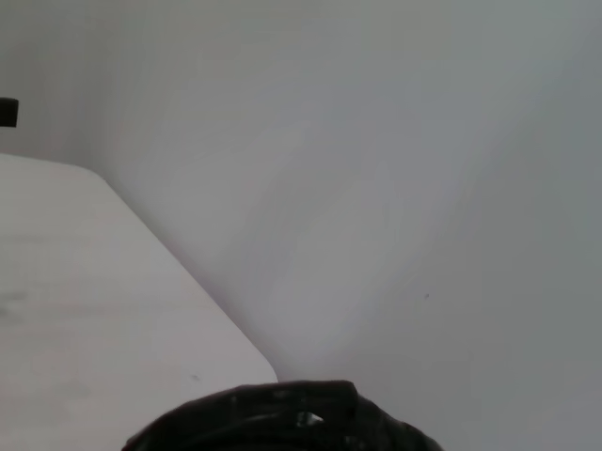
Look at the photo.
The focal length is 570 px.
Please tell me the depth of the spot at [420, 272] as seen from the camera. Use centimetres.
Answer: 48.2
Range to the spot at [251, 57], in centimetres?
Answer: 64.4
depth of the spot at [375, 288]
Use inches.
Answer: 20.1
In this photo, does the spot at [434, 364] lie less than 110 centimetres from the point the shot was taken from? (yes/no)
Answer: yes
